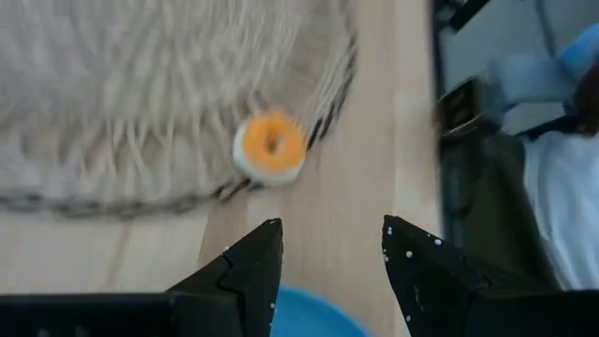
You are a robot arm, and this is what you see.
What distance along the pointing axis separates the jaws from the blue plate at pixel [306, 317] in centimeters? Return JSON. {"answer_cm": 4.2}
Gripper needs to face the blue plate. What's the shift across and up/down in centimeters? Return JSON. Count right and down as positive. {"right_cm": -0.8, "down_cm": 8.7}
